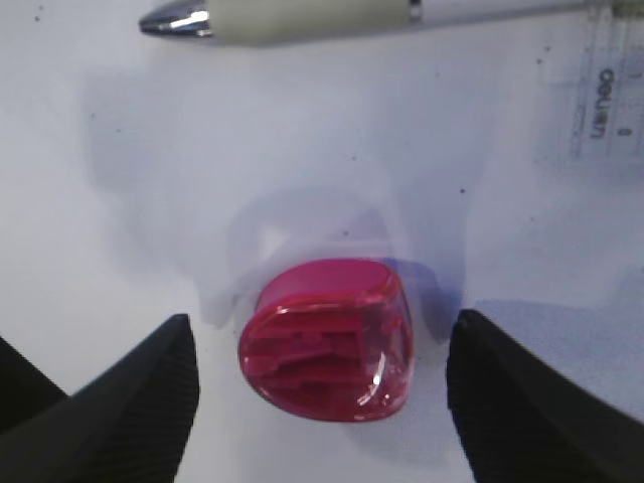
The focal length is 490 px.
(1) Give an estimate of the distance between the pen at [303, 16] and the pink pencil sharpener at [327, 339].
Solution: Just about 69 mm.
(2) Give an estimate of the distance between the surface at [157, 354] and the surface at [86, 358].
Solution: Just about 66 mm.
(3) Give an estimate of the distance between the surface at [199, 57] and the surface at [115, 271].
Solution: Just about 62 mm.
